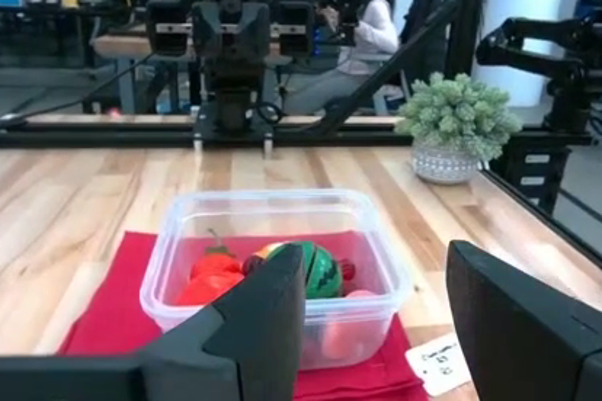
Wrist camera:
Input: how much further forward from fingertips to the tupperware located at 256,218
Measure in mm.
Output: About 289 mm, forward only.
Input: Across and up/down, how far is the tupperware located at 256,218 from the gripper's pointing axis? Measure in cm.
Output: It's 7.7 cm left and 11.9 cm down in the gripper's frame.
